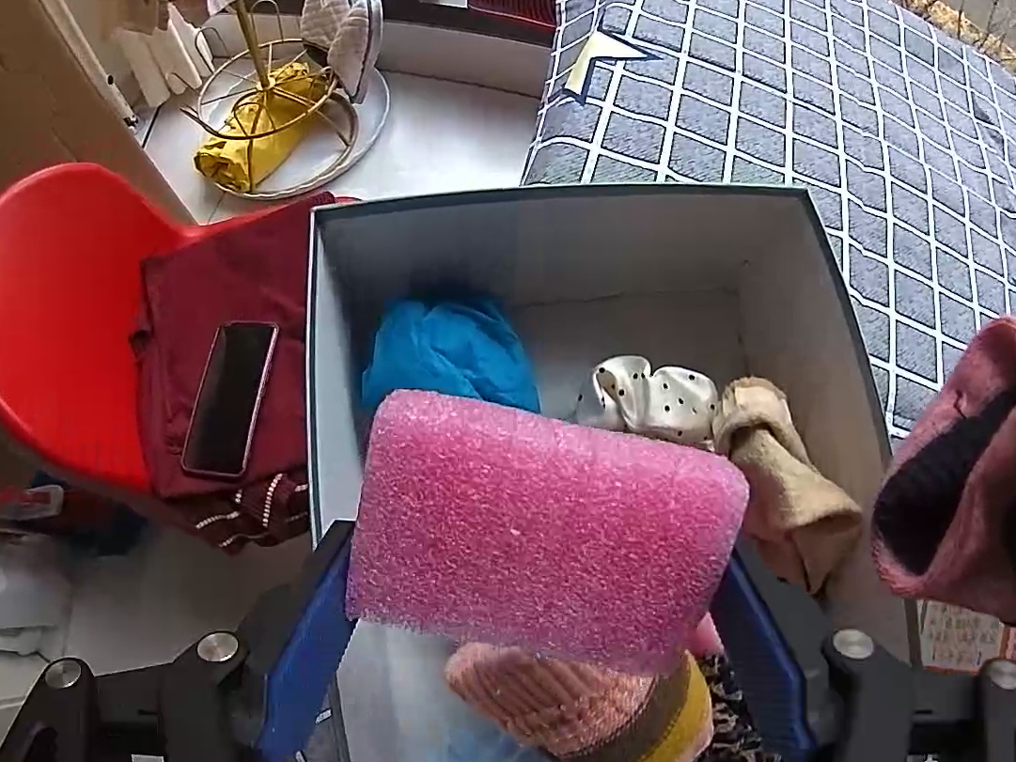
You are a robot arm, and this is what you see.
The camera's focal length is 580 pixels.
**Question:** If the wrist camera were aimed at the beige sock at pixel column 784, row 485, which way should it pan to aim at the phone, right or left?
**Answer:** Left

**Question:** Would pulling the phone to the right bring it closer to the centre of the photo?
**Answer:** Yes

